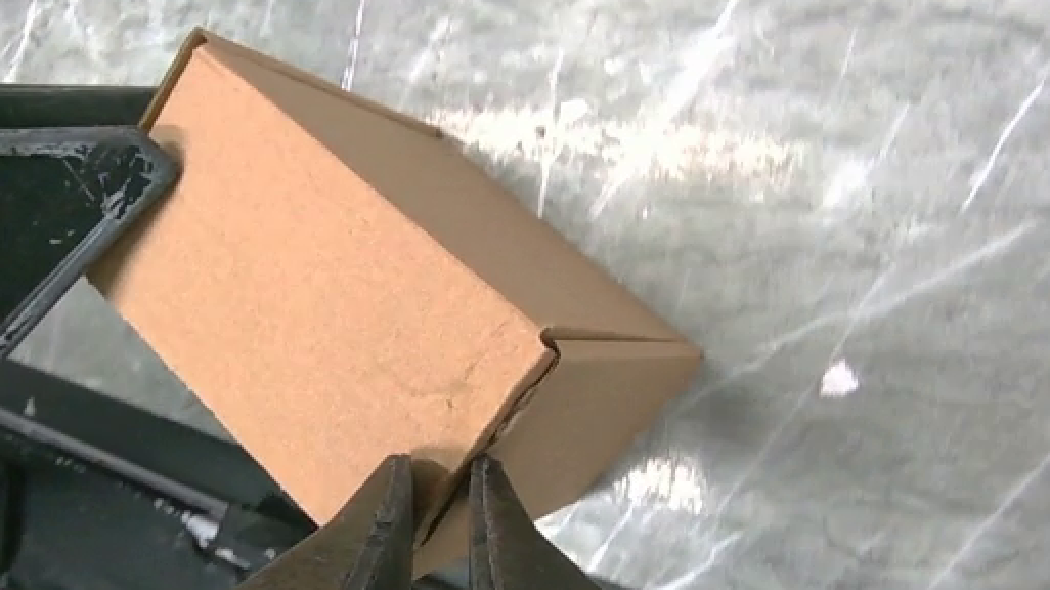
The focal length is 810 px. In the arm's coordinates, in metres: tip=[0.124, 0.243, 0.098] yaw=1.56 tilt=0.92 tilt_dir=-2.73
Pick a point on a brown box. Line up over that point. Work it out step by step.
Brown box: pixel (361, 302)
Going straight down, the gripper lands at: (440, 478)
Offset right in the image ~ -0.016 m
Offset up in the image ~ 0.033 m
Image right, in the arm's axes = (cos(yaw), sin(yaw)) = (cos(1.56), sin(1.56)) = (0.011, 1.000)
Image up, in the arm's axes = (-sin(yaw), cos(yaw)) = (-1.000, 0.011)
Move = offset right * image right + offset up * image up = -0.016 * (0.011, 1.000) + 0.033 * (-1.000, 0.011) = (-0.033, -0.016) m
New position = tip + move = (0.124, 0.243) + (-0.033, -0.016) = (0.091, 0.227) m
Length of the move = sqrt((-0.033)**2 + (-0.016)**2) = 0.037 m
Lined up before moving (within 0.02 m)? 0.037 >= 0.02, so no
